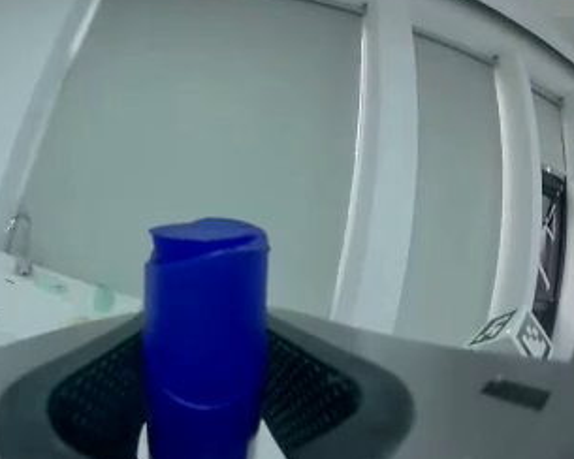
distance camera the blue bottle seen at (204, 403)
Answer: roughly 8.5 centimeters
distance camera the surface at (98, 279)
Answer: roughly 109.9 centimeters
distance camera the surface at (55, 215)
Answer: roughly 103.7 centimeters
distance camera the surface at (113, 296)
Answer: roughly 93.6 centimeters
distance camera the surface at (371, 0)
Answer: roughly 136.5 centimeters
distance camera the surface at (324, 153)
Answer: roughly 136.6 centimeters
